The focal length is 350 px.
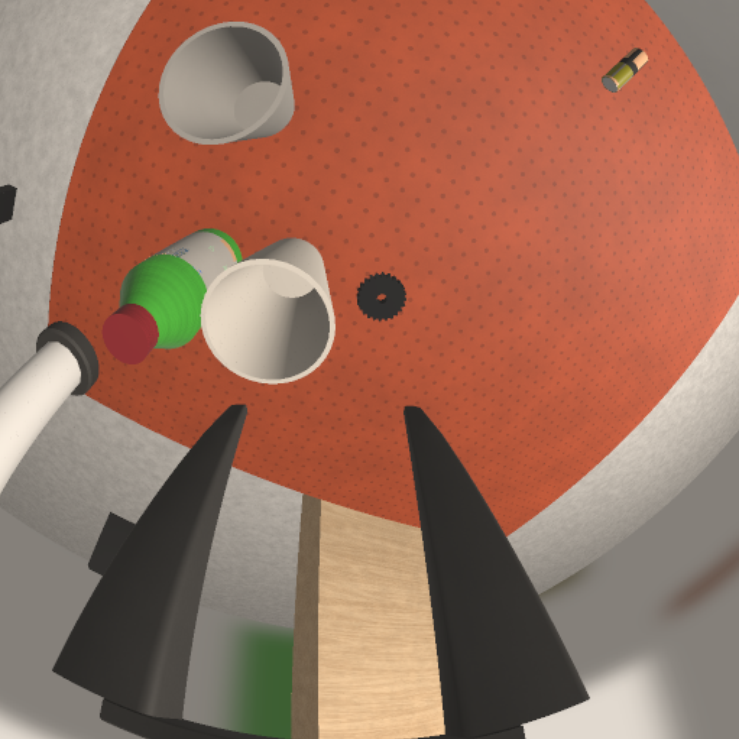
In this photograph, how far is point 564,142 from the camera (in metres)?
0.22

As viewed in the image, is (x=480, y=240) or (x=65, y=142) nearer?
(x=480, y=240)

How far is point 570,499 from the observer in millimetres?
2253

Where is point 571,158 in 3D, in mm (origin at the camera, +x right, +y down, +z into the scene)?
(177, -183, 227)

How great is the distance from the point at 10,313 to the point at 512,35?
2245 millimetres

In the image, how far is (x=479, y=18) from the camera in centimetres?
16.1

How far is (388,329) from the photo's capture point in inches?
12.22

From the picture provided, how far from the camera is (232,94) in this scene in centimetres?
17.9

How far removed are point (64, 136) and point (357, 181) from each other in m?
1.53

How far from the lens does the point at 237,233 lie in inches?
9.94

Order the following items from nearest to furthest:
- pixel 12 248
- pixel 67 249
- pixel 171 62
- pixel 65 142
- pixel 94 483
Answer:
1. pixel 171 62
2. pixel 67 249
3. pixel 65 142
4. pixel 12 248
5. pixel 94 483

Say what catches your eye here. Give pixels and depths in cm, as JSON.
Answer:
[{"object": "battery", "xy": [622, 75], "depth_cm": 16.4}, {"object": "gear", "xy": [376, 289], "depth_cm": 28.0}, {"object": "cup", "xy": [271, 314], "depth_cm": 25.5}, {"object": "bottle", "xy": [167, 295], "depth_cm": 16.5}]

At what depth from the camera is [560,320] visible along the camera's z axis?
316mm

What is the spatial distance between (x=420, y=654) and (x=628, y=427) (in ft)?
4.14

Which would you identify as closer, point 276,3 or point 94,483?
point 276,3

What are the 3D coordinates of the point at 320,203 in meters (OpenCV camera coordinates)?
(-0.038, -0.129, 0.246)

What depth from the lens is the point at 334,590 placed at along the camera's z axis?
3.772ft

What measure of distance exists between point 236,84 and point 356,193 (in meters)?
0.13
